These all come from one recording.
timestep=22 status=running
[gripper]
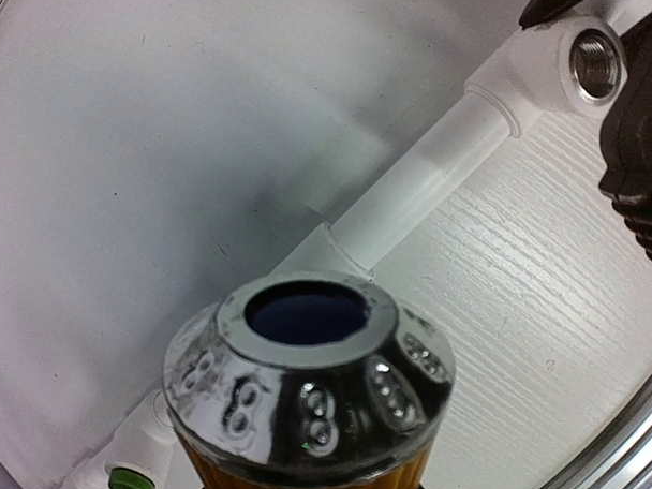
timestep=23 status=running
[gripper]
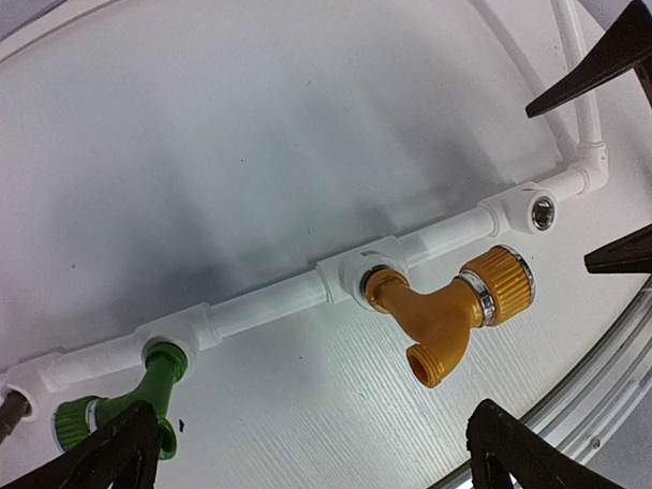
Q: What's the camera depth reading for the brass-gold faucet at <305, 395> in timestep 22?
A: The camera is 63 millimeters from the brass-gold faucet at <305, 395> in timestep 22.
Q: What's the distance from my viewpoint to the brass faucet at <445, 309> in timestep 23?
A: The brass faucet at <445, 309> in timestep 23 sits about 162 millimeters away.
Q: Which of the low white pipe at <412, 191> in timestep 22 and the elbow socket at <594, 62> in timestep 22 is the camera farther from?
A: The low white pipe.
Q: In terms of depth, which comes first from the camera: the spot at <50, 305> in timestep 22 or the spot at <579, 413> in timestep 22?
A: The spot at <579, 413> in timestep 22, it seems.
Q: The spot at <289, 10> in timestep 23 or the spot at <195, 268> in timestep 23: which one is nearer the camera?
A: It looks like the spot at <195, 268> in timestep 23 is nearer.
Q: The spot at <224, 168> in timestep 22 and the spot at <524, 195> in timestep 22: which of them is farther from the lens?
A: The spot at <224, 168> in timestep 22 is further away.
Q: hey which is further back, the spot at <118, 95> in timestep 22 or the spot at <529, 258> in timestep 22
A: It's the spot at <118, 95> in timestep 22.
